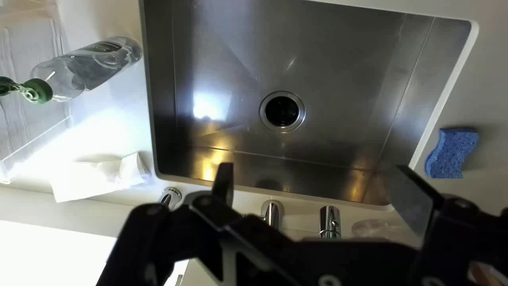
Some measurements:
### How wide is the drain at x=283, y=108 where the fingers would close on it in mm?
117 mm.

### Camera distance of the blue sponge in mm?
574 mm.

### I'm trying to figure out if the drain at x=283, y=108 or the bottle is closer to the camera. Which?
The bottle.

